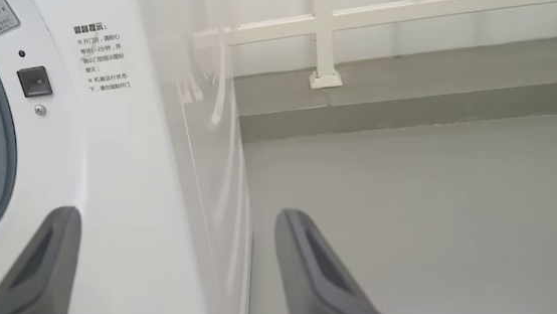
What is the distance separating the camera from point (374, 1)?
44.42 inches

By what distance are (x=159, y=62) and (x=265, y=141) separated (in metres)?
0.834

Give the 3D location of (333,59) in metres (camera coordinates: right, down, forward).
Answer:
(0.115, -0.213, 1.142)

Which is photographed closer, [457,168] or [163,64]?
[163,64]

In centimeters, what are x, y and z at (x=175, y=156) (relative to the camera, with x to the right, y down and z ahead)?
(-7.1, 0.0, 33.7)

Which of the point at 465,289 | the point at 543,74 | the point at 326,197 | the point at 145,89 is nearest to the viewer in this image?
the point at 145,89

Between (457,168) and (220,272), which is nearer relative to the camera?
(220,272)

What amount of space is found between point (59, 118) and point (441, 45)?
1.081m

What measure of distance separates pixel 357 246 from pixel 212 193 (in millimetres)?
437

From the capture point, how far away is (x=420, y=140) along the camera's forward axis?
3.618 ft

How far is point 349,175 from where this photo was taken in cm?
101.2

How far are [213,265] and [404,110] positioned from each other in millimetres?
813

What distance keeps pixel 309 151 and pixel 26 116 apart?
808 mm

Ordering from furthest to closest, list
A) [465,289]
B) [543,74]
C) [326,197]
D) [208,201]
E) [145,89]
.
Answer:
1. [543,74]
2. [326,197]
3. [465,289]
4. [208,201]
5. [145,89]

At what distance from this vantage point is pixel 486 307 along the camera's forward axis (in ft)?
2.330

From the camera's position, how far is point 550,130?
1.101 meters

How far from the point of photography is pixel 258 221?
2.927ft

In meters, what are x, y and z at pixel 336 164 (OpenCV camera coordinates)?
(0.110, 0.016, 1.051)

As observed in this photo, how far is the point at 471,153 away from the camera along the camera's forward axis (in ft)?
3.412

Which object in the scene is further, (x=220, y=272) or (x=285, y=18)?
(x=285, y=18)

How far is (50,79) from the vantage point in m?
0.317

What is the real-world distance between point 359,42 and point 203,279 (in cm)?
94.2

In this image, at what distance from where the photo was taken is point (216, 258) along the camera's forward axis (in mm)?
442
